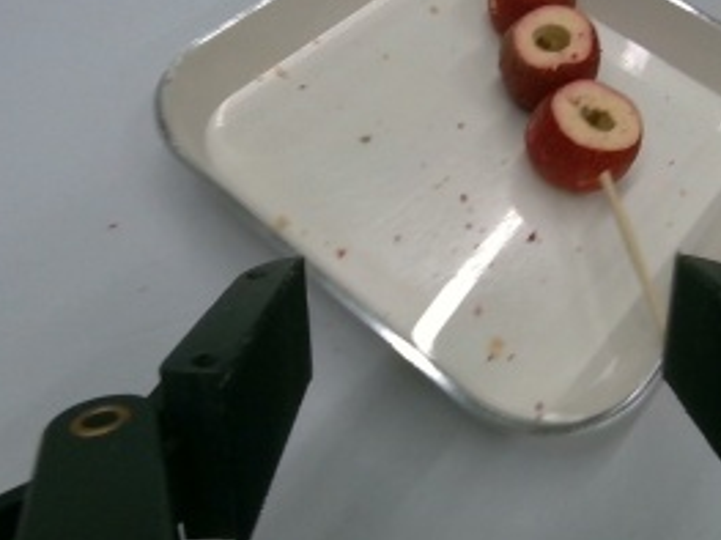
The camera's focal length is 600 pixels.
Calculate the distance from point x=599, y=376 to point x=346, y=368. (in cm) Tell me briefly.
The distance is about 6.2 centimetres.
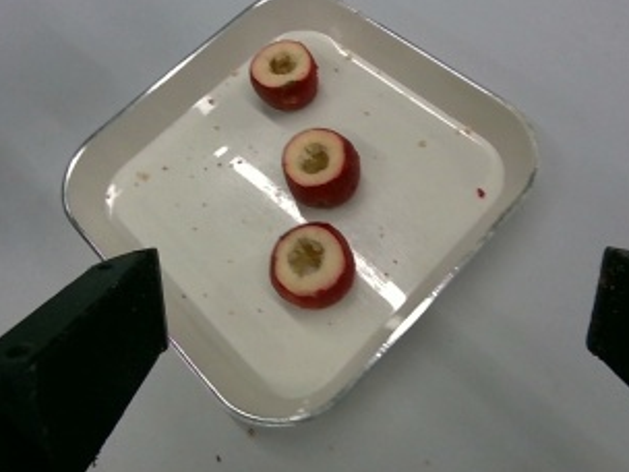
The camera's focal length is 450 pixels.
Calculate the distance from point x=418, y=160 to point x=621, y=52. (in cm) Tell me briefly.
The distance is about 10.6 centimetres.
